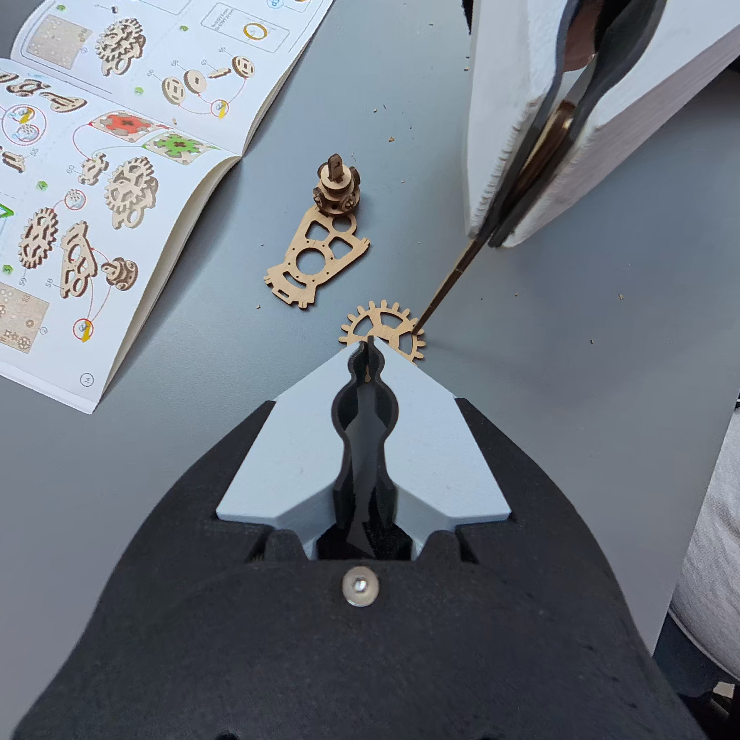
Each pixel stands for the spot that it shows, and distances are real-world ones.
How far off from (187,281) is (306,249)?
0.205 ft

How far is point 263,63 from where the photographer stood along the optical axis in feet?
0.583

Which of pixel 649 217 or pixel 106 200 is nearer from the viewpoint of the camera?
pixel 106 200

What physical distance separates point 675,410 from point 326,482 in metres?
0.189

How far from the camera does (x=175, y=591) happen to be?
5.3 cm

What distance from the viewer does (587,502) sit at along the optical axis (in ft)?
0.492

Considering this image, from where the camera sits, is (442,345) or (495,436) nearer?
(495,436)

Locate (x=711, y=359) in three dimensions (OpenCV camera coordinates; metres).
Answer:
(0.181, -0.006, 0.165)

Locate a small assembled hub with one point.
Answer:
(337, 190)

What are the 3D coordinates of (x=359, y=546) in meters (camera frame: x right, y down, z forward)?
(-0.005, 0.081, 0.142)

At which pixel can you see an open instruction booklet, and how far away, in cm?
(99,180), 14.9 cm

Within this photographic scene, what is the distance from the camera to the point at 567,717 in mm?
38

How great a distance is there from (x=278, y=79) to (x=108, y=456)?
0.718 feet

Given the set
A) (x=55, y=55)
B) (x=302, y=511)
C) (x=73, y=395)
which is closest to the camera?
(x=302, y=511)

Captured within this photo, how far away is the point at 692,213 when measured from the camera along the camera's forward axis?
17.9cm

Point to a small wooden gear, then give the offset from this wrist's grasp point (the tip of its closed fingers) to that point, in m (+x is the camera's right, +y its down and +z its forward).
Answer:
[385, 327], offset (0.008, -0.007, 0.005)

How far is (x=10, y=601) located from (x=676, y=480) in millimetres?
308

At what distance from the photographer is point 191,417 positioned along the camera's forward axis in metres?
0.148

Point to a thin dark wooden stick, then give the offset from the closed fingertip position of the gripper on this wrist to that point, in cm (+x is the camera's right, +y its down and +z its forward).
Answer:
(448, 281), offset (2.8, -1.7, -4.4)

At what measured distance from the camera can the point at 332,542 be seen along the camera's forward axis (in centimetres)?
14.0

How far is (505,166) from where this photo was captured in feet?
0.214
